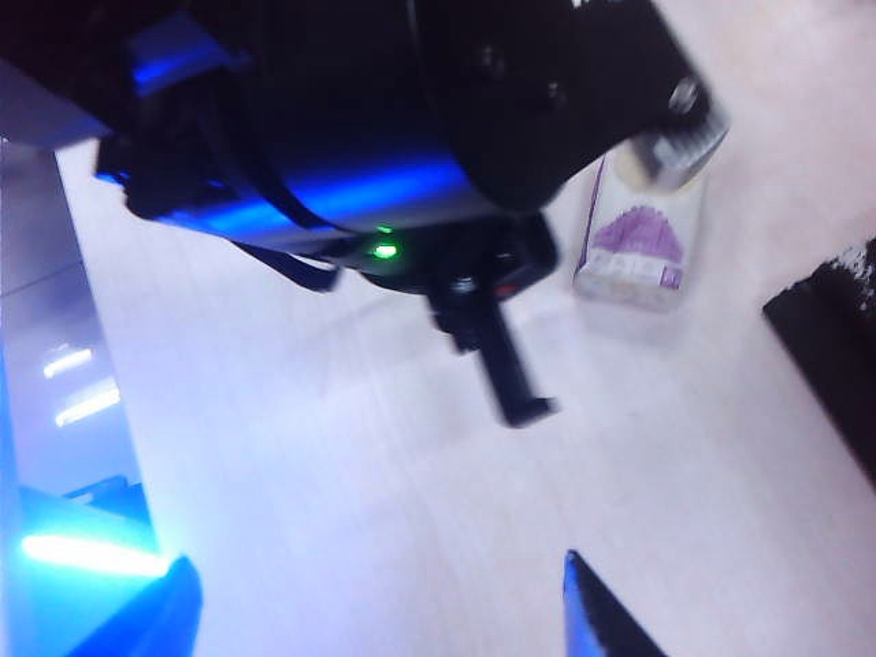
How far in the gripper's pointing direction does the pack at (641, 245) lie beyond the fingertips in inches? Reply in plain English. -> Roughly 8.8 in ahead of the tips.
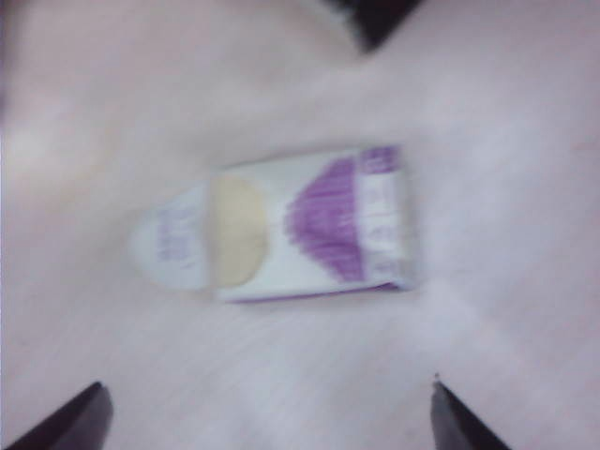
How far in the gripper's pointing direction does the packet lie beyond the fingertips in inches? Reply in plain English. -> Roughly 2.7 in ahead of the tips.
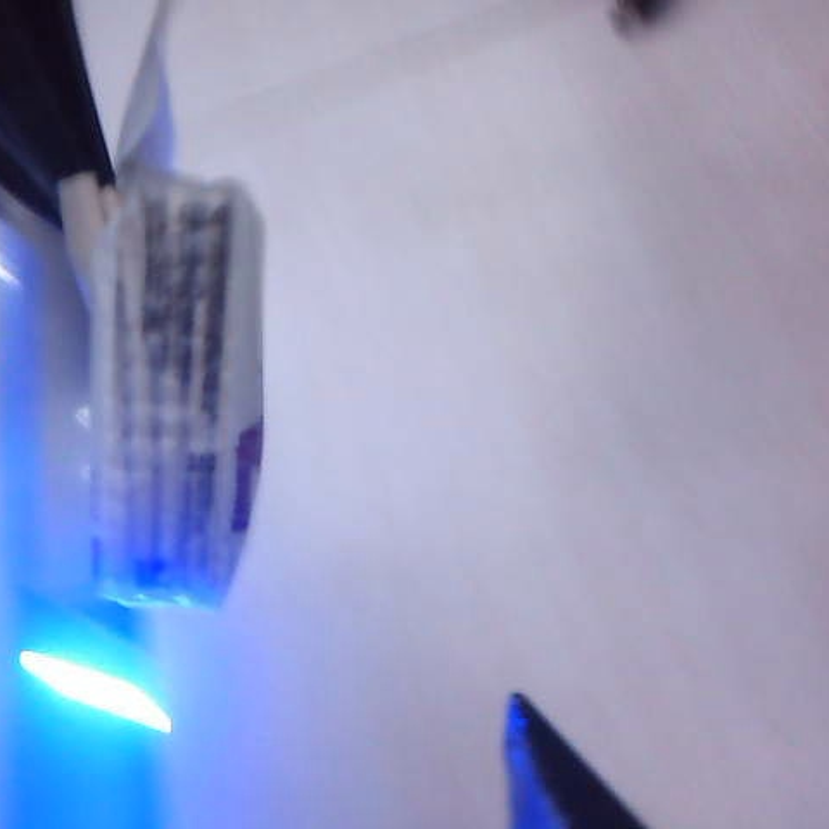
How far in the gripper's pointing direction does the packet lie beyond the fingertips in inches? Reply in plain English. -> Roughly 2.0 in ahead of the tips.
